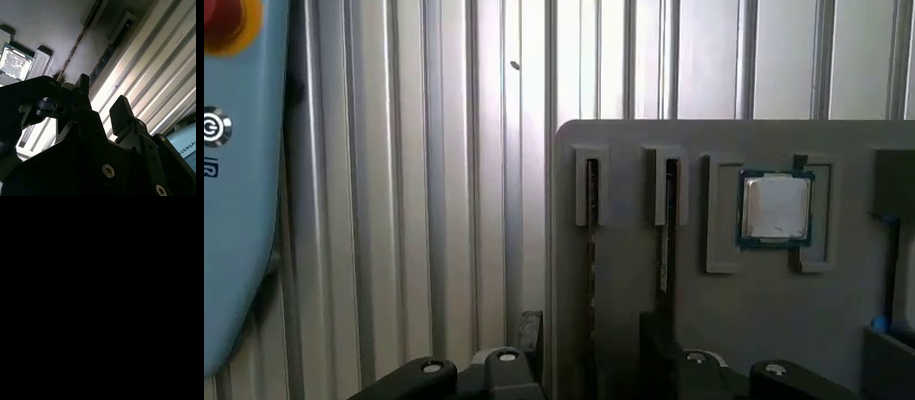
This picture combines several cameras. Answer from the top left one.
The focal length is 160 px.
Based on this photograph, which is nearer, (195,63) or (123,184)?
(123,184)

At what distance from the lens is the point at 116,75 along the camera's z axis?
22.3 cm

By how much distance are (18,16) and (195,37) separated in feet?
0.699

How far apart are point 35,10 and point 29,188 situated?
0.180 metres

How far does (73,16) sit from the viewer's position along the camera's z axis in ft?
0.585

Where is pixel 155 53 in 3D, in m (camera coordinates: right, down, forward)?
(0.075, -0.058, 0.209)

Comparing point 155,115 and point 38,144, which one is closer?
point 155,115

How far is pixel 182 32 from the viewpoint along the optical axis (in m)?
0.197

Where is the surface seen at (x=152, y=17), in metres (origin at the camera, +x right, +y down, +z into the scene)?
(0.064, -0.095, 0.188)

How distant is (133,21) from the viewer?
0.165 meters

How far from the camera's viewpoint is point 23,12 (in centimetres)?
17.4

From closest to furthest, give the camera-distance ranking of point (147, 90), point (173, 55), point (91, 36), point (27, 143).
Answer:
point (91, 36) → point (173, 55) → point (147, 90) → point (27, 143)

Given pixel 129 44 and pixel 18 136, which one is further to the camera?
pixel 129 44

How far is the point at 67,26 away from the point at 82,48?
0.030 m

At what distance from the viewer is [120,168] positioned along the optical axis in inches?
2.68

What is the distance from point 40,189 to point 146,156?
0.165 feet

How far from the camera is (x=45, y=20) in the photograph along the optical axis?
7.04 inches

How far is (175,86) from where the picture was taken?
0.767 ft

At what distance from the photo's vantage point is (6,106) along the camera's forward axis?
7.5 centimetres

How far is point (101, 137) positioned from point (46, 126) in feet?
0.670

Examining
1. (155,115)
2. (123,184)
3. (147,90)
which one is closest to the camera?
(123,184)

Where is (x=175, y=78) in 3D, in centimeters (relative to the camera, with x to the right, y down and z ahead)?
(10.9, -2.8, 22.7)

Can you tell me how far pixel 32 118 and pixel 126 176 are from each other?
6.1 cm
